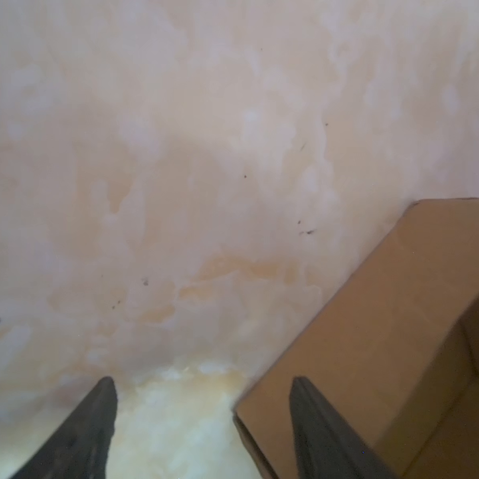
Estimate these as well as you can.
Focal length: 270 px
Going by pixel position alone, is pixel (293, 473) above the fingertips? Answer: no
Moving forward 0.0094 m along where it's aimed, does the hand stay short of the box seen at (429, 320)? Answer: yes
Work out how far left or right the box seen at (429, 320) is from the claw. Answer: right: 0.091 m
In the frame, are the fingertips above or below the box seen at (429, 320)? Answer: below
